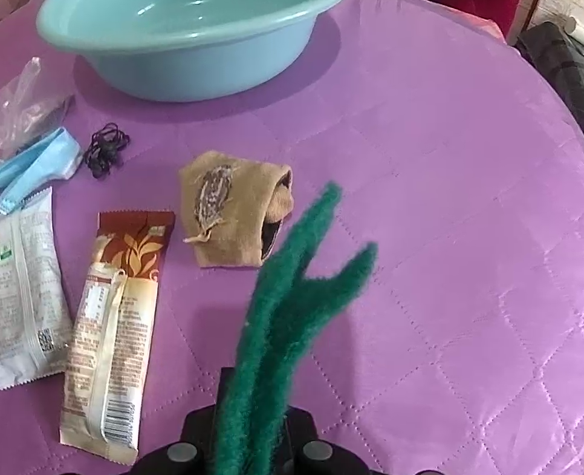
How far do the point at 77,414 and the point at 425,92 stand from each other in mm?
368

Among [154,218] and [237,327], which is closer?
[237,327]

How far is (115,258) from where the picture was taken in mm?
210

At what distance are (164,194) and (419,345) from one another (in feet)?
0.646

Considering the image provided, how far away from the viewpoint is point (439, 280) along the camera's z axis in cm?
22.5

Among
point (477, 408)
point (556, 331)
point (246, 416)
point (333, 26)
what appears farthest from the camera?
point (333, 26)

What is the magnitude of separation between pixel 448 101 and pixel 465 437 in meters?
0.274

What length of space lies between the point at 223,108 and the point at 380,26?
0.709ft

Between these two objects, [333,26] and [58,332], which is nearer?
[58,332]

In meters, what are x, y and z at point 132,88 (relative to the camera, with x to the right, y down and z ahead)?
(-0.124, -0.124, 0.265)

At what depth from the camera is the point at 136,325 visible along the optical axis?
0.653 feet

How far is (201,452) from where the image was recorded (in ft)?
0.243

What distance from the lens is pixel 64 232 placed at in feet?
0.773

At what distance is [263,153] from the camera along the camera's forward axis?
269mm

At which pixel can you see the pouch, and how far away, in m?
(232, 213), 0.203 m

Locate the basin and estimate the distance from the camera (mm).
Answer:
(193, 39), 193 mm

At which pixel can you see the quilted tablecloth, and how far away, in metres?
(465, 201), 0.255 metres

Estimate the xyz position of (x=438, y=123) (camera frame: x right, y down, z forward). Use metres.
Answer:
(0.126, -0.099, 0.291)

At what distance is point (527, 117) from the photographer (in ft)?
1.002

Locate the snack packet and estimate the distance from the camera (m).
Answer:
(111,322), 0.195 m

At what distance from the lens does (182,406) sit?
0.188 m
